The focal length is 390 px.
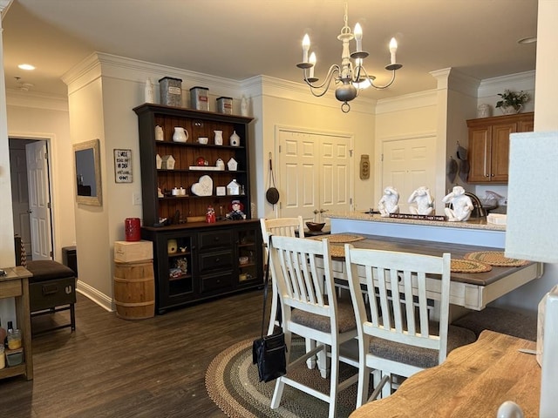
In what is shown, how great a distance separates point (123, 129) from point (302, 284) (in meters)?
2.92

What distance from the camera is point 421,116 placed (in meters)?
5.82

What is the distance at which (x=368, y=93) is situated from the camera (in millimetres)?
5828

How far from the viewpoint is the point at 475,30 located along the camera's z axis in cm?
338

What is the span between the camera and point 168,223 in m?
4.21

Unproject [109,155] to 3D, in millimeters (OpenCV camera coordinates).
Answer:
(-1743, -551, 4035)

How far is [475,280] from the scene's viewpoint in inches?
71.4

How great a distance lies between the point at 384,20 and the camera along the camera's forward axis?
3.16 m

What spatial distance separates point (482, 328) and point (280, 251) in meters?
1.19

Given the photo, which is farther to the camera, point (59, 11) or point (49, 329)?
point (49, 329)

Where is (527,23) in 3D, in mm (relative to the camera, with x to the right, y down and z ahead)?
(2048, -1532, 3230)

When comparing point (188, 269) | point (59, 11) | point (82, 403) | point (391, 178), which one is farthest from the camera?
point (391, 178)

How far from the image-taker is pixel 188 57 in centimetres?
406

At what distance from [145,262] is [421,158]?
4186 millimetres

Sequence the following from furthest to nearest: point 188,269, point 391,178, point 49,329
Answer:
point 391,178 > point 188,269 > point 49,329

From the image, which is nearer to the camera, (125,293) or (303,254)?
(303,254)

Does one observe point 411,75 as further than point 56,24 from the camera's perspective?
Yes

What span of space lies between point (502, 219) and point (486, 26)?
5.76 ft

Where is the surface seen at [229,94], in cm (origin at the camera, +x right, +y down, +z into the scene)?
(-63, -146, 499)

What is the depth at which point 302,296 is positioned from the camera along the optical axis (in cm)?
219

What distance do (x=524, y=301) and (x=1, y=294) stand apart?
134 inches

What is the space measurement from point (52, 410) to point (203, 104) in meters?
3.23

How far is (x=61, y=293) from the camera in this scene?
138 inches
